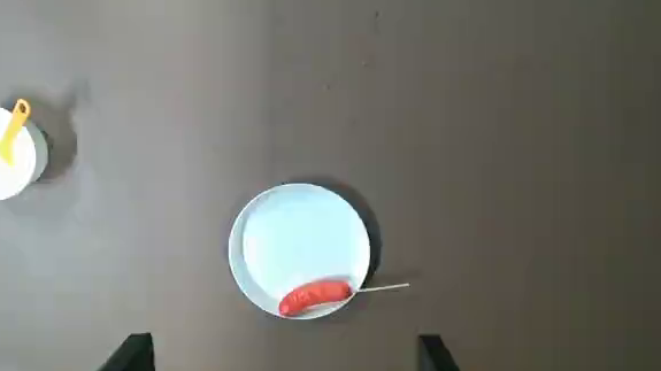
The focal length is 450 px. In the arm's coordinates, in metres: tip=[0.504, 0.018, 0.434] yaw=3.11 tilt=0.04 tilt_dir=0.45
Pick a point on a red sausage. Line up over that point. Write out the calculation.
Red sausage: at (315, 293)
Where the gripper would land: (320, 180)
Gap right in the image ≈ -0.006 m
Gap up in the image ≈ -0.143 m
Image right, in the arm's axes = (cos(yaw), sin(yaw)) = (cos(3.11), sin(3.11)) = (-1.000, 0.032)
Image up, in the arm's axes = (-sin(yaw), cos(yaw)) = (-0.032, -1.000)
Move = gap right × image right + gap up × image up = -0.006 × (-1.000, 0.032) + (-0.143) × (-0.032, -1.000) = (0.011, 0.143) m
Target = tip + move = (0.504, 0.018) + (0.011, 0.143) = (0.515, 0.161) m
Length of the move = √(0.011² + 0.143²) = 0.143 m
Lined up before moving (within 0.02 m)? 0.143 ≥ 0.02, so no
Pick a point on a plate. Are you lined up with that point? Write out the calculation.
Plate: at (297, 236)
Where the gripper would land: (320, 180)
Gap right in the image ≈ -0.031 m
Gap up in the image ≈ -0.073 m
Image right, in the arm's axes = (cos(yaw), sin(yaw)) = (cos(3.11), sin(3.11)) = (-1.000, 0.032)
Image up, in the arm's axes = (-sin(yaw), cos(yaw)) = (-0.032, -1.000)
Move = gap right × image right + gap up × image up = -0.031 × (-1.000, 0.032) + (-0.073) × (-0.032, -1.000) = (0.033, 0.072) m
Target = tip + move = (0.504, 0.018) + (0.033, 0.072) = (0.537, 0.090) m
Length of the move = √(0.033² + 0.072²) = 0.079 m
Lined up (within 0.02 m)? 0.079 ≥ 0.02, so no
